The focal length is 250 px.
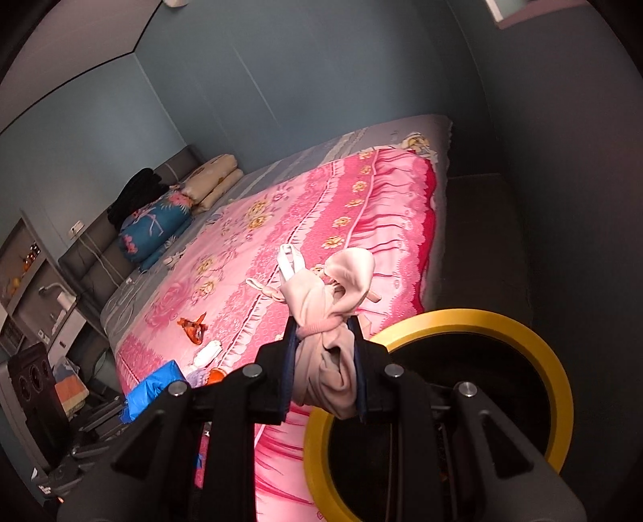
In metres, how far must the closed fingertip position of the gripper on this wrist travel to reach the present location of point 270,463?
0.293

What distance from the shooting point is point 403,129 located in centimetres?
113.2

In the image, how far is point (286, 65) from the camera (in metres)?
1.316

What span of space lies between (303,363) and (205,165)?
2.361m

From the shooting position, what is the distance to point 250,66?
4.578 feet

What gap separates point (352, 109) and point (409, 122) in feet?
1.437

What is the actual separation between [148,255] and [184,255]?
0.642 meters

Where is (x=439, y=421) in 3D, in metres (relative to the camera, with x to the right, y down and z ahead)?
(0.039, 0.054, 0.063)

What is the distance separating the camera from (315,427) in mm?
221

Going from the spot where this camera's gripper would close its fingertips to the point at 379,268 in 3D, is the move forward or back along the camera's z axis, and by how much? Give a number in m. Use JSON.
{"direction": "forward", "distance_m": 0.329}

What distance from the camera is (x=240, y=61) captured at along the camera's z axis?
1.373m

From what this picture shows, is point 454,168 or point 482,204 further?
point 454,168

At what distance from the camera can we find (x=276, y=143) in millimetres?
1875

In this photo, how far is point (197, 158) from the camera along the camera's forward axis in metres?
2.332

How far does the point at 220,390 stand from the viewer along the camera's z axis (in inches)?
2.62

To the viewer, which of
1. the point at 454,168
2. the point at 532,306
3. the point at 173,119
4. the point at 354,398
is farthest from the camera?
the point at 173,119

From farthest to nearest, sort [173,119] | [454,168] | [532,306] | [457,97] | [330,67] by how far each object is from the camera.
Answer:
[173,119] → [454,168] → [330,67] → [457,97] → [532,306]

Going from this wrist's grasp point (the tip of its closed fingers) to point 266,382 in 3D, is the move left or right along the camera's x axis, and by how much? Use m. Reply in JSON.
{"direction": "left", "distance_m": 0.021}

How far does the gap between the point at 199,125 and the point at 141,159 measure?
2.351 ft

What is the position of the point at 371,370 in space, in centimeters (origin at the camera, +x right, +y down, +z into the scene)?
(1.7, 3.9, 8.0)

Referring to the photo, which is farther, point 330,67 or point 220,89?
point 220,89

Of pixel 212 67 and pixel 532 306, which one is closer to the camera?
pixel 532 306

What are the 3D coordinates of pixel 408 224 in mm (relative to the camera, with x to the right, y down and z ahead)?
(186, -79, 511)

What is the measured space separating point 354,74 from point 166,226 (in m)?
1.655

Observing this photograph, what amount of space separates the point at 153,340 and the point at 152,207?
4.066 ft

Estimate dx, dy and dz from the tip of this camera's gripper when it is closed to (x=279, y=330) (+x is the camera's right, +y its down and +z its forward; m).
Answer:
(-0.088, 0.100, 0.337)

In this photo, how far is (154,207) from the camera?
1.483 meters
